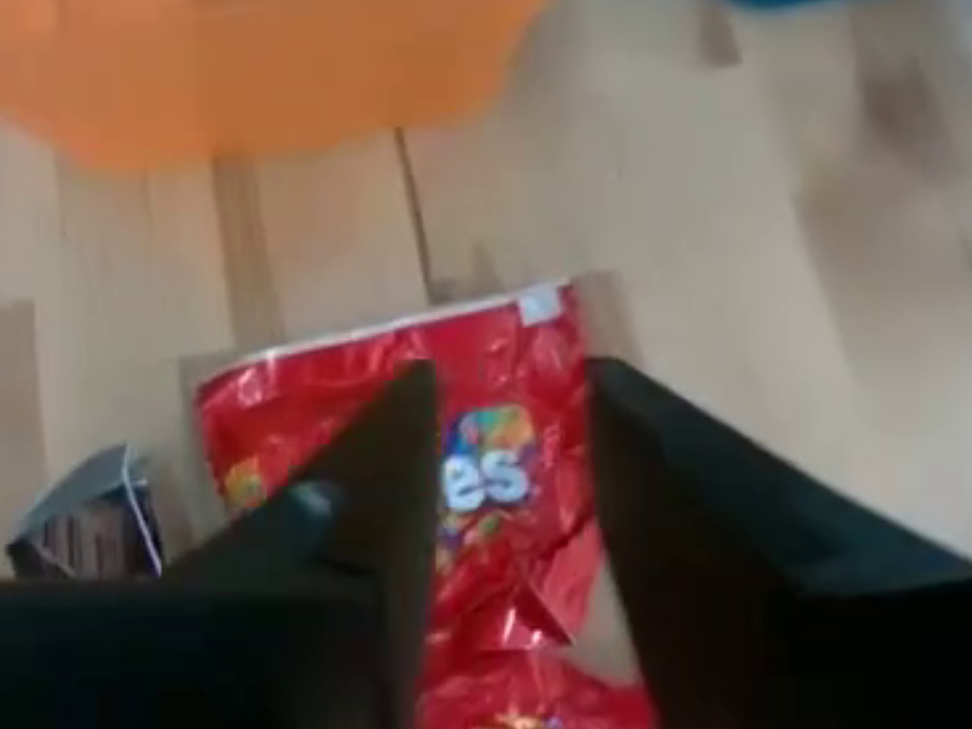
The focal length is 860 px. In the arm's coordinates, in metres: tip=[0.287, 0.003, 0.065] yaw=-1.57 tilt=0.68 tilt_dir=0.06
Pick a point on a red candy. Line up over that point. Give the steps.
Red candy: pixel (524, 529)
Where the gripper would land: (523, 457)
Error right in the image ≈ 0.000 m
Error up in the image ≈ -0.014 m
Image right, in the arm's axes = (cos(yaw), sin(yaw)) = (cos(-1.57), sin(-1.57)) = (0.001, -1.000)
Image up, in the arm's axes = (-sin(yaw), cos(yaw)) = (1.000, 0.001)
Move = error right × image right + error up × image up = 0.000 × (0.001, -1.000) + (-0.014) × (1.000, 0.001) = (-0.014, 0.000) m
New position = tip + move = (0.287, 0.003) + (-0.014, 0.000) = (0.273, 0.003) m
Length of the move = √((-0.014)² + 0.000²) = 0.014 m
Lined up before moving (within 0.02 m)? 0.014 < 0.02, so yes
